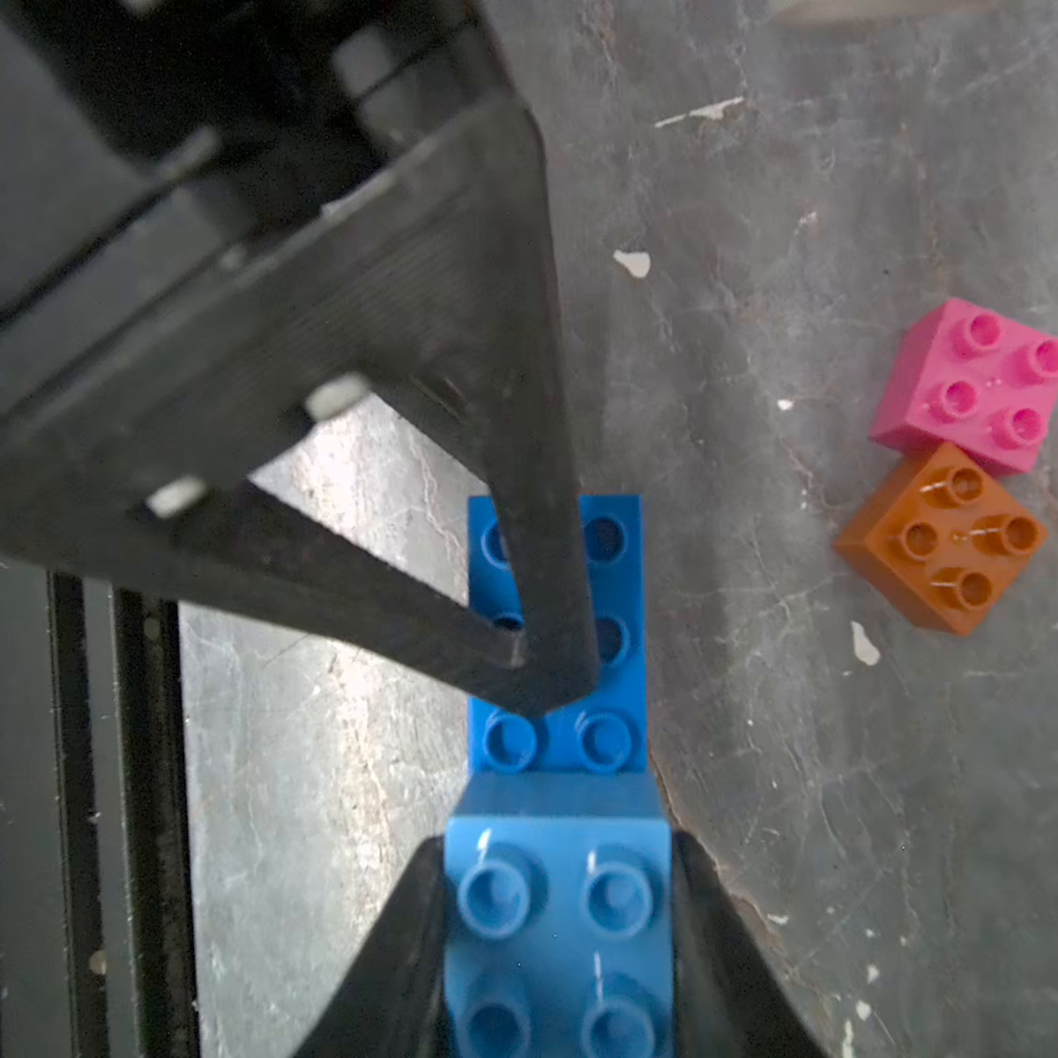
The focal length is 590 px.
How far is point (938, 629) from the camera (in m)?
0.149
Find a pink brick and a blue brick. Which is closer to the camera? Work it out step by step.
Pink brick: at (979, 368), depth ≈ 14.4 cm
Blue brick: at (562, 964), depth ≈ 7.9 cm
Depths: 7.9 < 14.4
Answer: blue brick
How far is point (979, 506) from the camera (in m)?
0.142
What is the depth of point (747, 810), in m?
0.158
